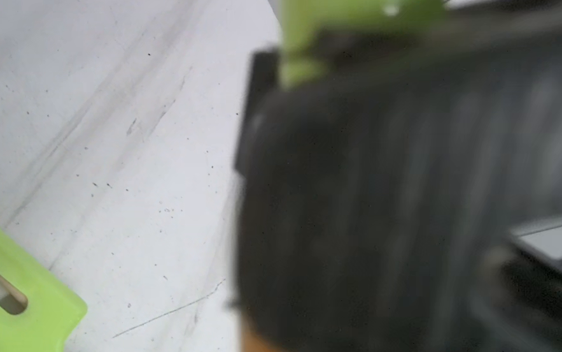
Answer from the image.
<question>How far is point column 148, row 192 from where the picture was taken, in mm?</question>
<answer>The range from the camera to point column 148, row 192 is 307 millimeters.</answer>
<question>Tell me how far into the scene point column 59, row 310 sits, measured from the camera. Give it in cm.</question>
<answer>Point column 59, row 310 appears at a camera distance of 21 centimeters.</answer>
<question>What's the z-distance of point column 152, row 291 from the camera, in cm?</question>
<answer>Seen from the camera, point column 152, row 291 lies at a depth of 28 centimeters.</answer>
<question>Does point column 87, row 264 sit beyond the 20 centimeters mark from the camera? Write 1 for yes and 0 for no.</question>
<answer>1</answer>
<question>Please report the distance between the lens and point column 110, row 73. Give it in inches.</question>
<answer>The estimated depth of point column 110, row 73 from the camera is 12 inches.</answer>
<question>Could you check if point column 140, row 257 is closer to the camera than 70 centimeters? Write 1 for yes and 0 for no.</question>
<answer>1</answer>
